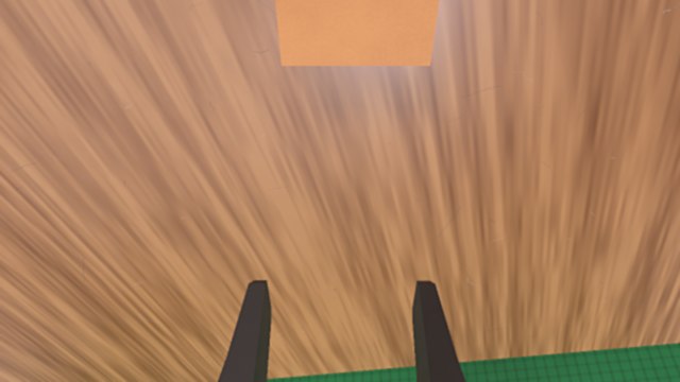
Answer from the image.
Measured from the camera, the spot at pixel column 31, row 212 is 27.7 cm away.
In camera coordinates, the spot at pixel column 251, row 88 has a depth of 21.9 cm.
In camera coordinates, the spot at pixel column 554, row 18 has a depth of 19.5 cm.
The distance separating the spot at pixel column 31, row 212 and the block at column 356, row 32 is roughly 19.3 cm.
Weighing the block at column 356, row 32 against the spot at pixel column 208, row 259 for camera distance, the nearer is the block at column 356, row 32.
The spot at pixel column 449, row 255 sits deeper in the scene than the spot at pixel column 256, row 5, by 10.9 cm.
The spot at pixel column 175, row 39 has a depth from the camera of 20.3 cm.
Straight-line distance, the spot at pixel column 175, row 39 to the spot at pixel column 554, row 18: 12.8 cm.
